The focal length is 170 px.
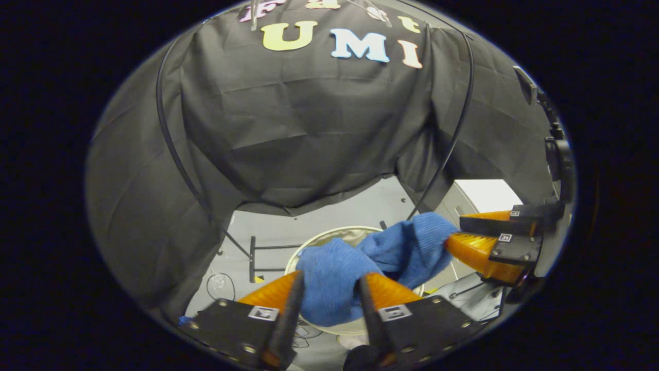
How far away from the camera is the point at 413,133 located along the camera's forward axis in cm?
84.7

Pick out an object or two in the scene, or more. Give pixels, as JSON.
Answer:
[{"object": "round laundry hamper", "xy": [314, 241]}, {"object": "blue knitted garment", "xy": [360, 263]}]

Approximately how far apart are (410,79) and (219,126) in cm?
103.1

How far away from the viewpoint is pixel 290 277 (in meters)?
0.114

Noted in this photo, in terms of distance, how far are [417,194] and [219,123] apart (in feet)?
4.481

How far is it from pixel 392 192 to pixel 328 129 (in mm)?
722

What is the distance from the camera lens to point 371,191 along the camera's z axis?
1183 mm

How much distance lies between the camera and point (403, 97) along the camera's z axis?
0.695 m

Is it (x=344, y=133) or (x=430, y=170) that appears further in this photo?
(x=430, y=170)

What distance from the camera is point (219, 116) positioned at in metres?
0.592

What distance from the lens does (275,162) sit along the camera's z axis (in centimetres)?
85.4

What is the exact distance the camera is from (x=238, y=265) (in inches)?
34.63

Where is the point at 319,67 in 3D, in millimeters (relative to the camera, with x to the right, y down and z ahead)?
(-38, -602, 542)

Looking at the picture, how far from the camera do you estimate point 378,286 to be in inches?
3.73

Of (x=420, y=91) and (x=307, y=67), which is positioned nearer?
(x=307, y=67)

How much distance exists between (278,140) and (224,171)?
389 millimetres

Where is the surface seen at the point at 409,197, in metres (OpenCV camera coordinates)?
(0.603, 0.078, 1.128)

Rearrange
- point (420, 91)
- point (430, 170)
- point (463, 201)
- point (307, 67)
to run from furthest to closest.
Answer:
1. point (430, 170)
2. point (420, 91)
3. point (307, 67)
4. point (463, 201)
